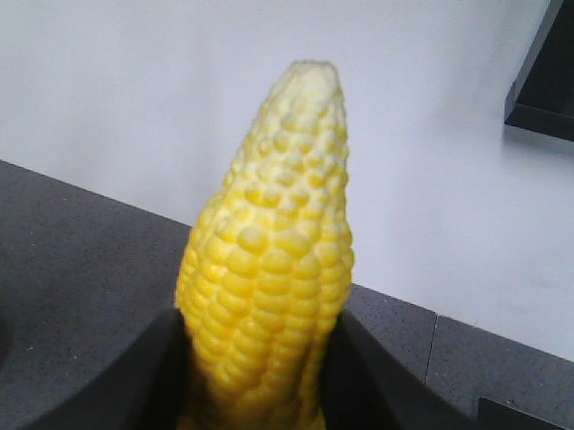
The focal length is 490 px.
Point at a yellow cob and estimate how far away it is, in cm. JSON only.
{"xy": [264, 278], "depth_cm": 9.6}
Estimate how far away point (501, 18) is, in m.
0.420
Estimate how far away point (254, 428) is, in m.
0.105
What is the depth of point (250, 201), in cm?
9.9
